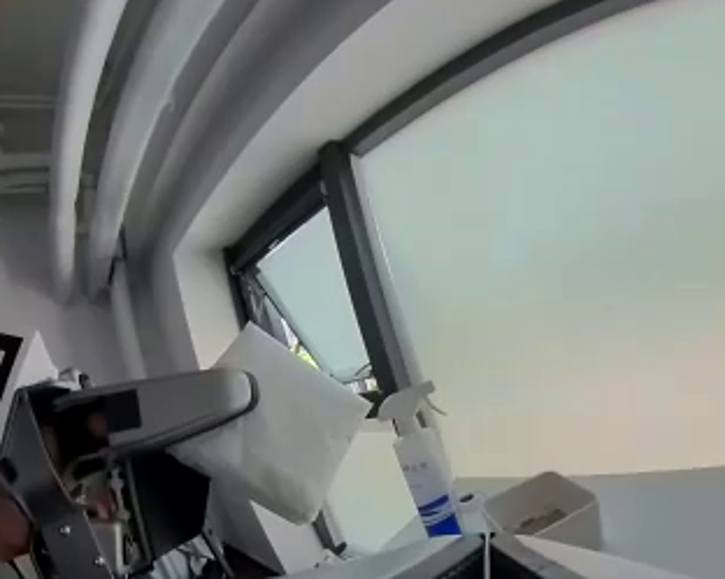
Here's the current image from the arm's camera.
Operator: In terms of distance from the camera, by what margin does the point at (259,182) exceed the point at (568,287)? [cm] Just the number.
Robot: 62.8
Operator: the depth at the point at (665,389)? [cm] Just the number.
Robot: 57.5
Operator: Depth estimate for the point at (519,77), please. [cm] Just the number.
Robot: 83.9
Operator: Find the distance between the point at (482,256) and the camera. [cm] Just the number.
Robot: 94.2
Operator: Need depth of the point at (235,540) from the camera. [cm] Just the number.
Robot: 196.0
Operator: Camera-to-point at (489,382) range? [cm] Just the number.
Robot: 94.0
